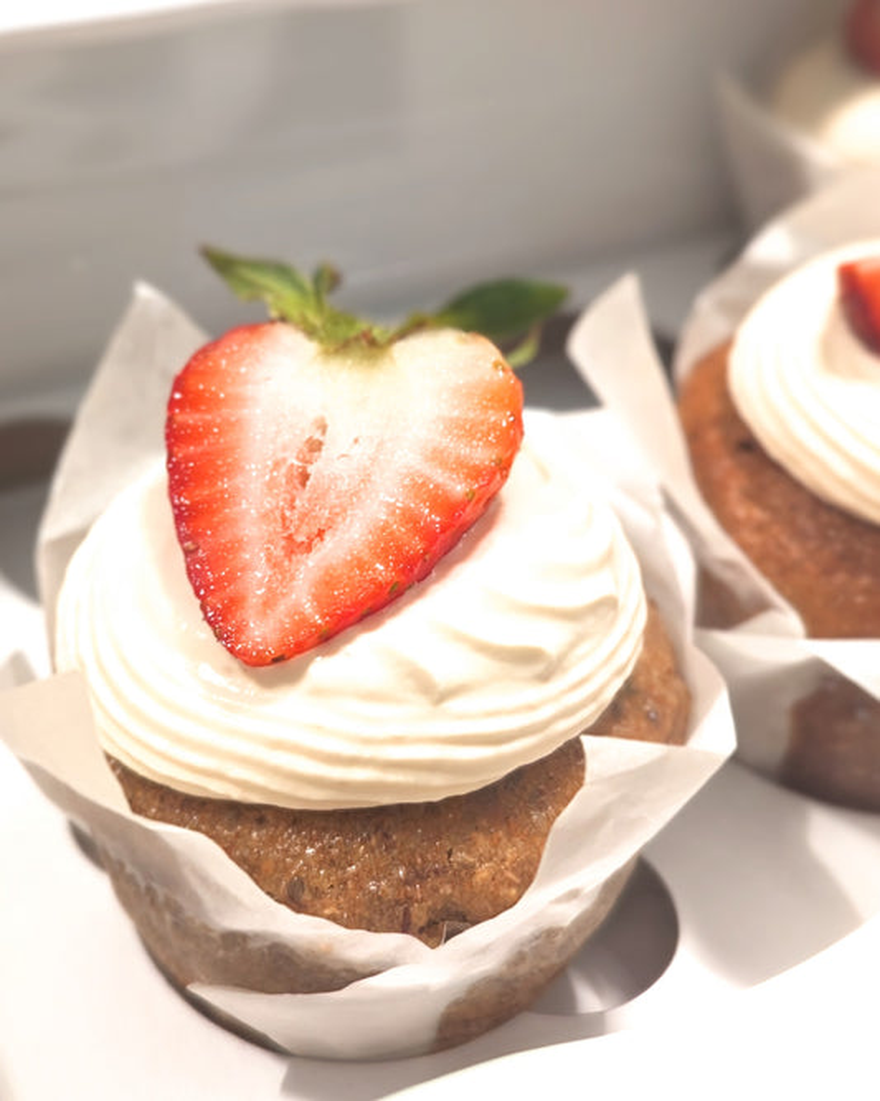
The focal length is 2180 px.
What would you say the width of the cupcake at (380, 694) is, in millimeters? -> 76
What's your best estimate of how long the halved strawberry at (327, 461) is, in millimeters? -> 53
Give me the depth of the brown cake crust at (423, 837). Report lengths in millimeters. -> 233
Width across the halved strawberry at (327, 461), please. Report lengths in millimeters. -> 35
